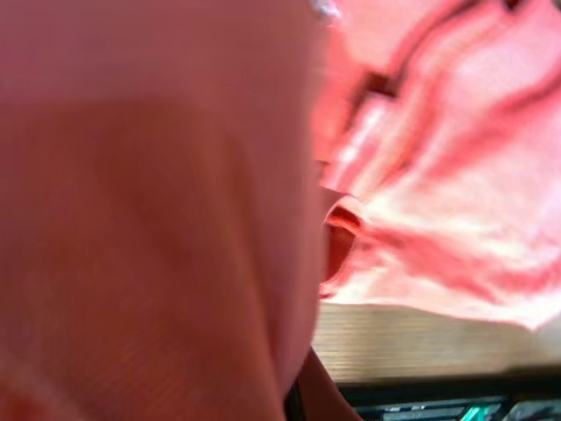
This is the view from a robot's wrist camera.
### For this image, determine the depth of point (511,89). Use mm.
224

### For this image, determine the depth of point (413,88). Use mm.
211

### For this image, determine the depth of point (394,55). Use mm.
199

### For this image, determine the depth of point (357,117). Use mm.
211

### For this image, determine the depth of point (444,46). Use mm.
201

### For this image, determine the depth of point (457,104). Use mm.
219

